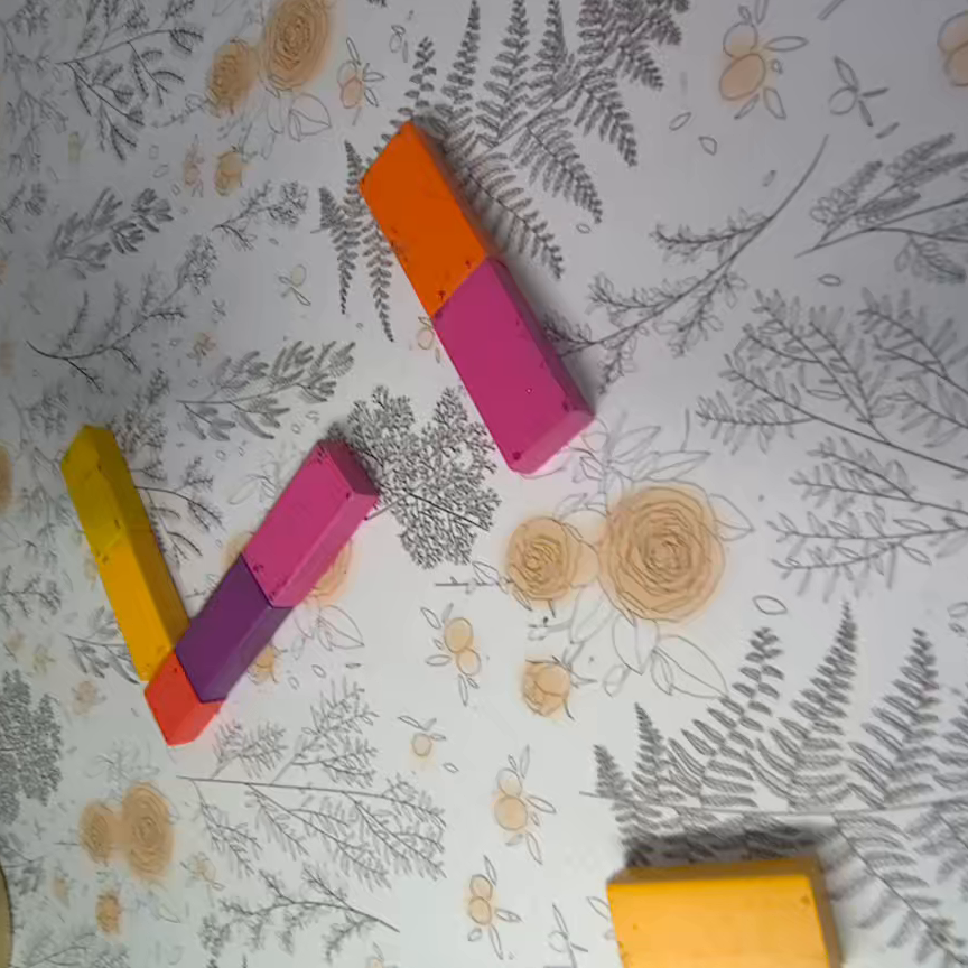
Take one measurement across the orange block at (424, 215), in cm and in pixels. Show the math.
Physical span: about 3.0 cm
Edges: (388, 238), (461, 194)
Span in pixels = sqrt((461 - 388)^2 + (238 - 194)^2) = 85 px
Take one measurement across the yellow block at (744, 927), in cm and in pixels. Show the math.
Physical span: about 6.1 cm
Edges: (617, 936), (834, 921)
Span in pixels = sqrt((834 - 617)^2 + (936 - 921)^2) = 218 px
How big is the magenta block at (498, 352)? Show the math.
Physical span: about 6.3 cm
Edges: (459, 286), (558, 451)
Span in pixels = sqrt((558 - 459)^2 + (451 - 286)^2) = 192 px
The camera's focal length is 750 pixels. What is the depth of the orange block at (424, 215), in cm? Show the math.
Distance from the camera = focal length * physical span / span in pixels = 750 * 3.0 / 85 = 26.5 cm
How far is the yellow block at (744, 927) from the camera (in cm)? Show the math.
Distance from the camera = focal length * physical span / span in pixels = 750 * 6.1 / 218 = 21.0 cm
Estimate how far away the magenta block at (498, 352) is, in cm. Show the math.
Distance from the camera = focal length * physical span / span in pixels = 750 * 6.3 / 192 = 24.6 cm
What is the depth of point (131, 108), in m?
0.372
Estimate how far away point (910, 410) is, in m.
0.198
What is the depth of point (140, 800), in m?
0.375
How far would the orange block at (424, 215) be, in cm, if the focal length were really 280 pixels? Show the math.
Distance from the camera = focal length * physical span / span in pixels = 280 * 3.0 / 85 = 9.9 cm
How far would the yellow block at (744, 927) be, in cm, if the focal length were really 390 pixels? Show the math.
Distance from the camera = focal length * physical span / span in pixels = 390 * 6.1 / 218 = 10.9 cm
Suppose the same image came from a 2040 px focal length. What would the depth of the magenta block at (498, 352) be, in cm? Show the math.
Distance from the camera = focal length * physical span / span in pixels = 2040 * 6.3 / 192 = 66.9 cm
